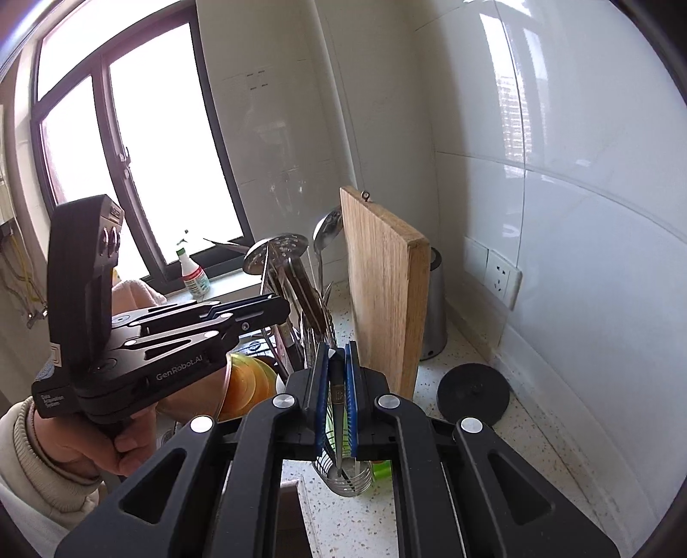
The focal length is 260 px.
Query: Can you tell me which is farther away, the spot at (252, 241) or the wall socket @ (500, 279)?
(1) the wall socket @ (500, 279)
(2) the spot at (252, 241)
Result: (2)
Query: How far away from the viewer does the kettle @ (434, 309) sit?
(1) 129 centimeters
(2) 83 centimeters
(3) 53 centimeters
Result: (3)
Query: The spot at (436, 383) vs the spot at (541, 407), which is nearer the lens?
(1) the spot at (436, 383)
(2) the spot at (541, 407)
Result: (2)
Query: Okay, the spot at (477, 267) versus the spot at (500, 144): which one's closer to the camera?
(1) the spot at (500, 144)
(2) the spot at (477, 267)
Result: (1)
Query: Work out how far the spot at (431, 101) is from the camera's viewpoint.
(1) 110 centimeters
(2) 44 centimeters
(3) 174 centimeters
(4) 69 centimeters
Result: (2)
